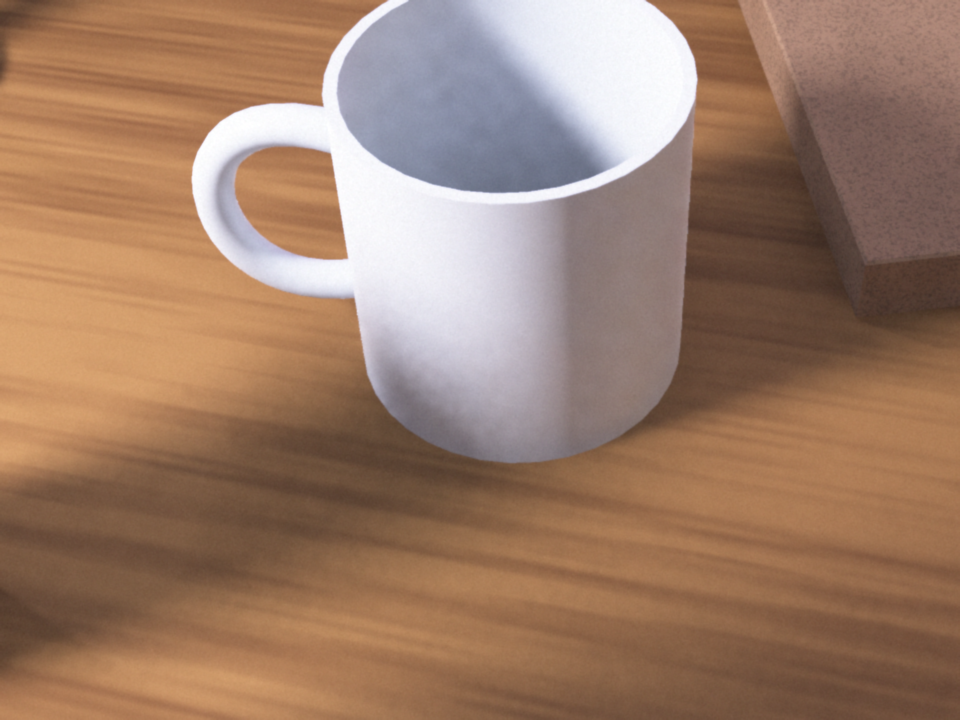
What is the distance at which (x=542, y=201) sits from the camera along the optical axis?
12.53 inches

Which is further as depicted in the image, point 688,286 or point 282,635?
point 688,286

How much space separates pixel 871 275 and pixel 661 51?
0.084m

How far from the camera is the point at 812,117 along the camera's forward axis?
0.430m

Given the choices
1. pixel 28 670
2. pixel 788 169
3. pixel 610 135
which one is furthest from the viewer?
pixel 788 169

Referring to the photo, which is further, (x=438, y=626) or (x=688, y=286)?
(x=688, y=286)

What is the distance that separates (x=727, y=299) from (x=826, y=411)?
0.145 feet

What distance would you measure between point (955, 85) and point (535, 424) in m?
0.164

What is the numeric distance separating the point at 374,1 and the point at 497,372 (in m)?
0.199

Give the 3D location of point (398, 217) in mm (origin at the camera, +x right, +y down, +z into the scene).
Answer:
(-17, -30, 331)

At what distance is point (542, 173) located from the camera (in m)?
0.415

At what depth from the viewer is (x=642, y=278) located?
13.77 inches

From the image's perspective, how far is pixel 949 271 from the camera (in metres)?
0.397

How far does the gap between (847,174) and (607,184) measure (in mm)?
117

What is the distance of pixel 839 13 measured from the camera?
0.460 metres

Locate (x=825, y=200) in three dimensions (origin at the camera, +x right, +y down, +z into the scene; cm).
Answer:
(9.3, -4.3, 42.2)

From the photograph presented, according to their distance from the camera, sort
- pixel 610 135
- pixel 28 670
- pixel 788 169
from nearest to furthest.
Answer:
pixel 28 670 < pixel 610 135 < pixel 788 169

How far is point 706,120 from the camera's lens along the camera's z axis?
463 mm

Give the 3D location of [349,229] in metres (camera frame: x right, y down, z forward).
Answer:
(-0.030, -0.030, 0.357)

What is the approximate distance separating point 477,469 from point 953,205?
141 millimetres

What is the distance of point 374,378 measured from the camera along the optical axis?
1.289 ft

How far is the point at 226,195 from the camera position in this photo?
1.230ft

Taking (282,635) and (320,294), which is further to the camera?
(320,294)
